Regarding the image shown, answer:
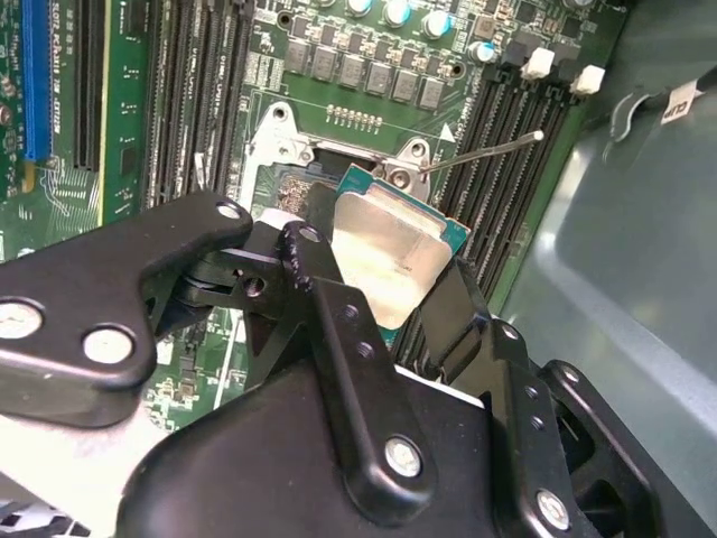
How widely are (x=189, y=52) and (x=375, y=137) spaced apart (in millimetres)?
76

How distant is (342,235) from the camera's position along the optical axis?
0.464ft

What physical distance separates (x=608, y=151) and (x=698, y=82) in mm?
40

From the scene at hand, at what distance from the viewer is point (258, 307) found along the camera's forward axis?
0.353 feet

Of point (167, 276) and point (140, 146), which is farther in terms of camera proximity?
point (140, 146)

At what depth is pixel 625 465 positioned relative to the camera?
0.298 ft

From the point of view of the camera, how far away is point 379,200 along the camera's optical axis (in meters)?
0.14

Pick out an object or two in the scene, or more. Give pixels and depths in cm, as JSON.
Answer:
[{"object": "cpu", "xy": [387, 241], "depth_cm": 14.3}]

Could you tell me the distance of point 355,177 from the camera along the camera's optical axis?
136 mm

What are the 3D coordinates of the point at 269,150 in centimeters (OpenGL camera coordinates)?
(-3.5, 4.6, -17.6)

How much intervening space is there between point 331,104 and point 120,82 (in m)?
0.07

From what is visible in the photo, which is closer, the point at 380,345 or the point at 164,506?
the point at 164,506

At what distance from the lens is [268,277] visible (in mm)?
106

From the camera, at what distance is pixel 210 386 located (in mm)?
223

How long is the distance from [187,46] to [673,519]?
0.19 metres

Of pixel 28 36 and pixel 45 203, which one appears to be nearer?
pixel 28 36

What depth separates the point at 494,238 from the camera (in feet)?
0.66

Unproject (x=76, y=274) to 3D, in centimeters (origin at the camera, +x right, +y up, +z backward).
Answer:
(-4.2, -0.1, -6.6)
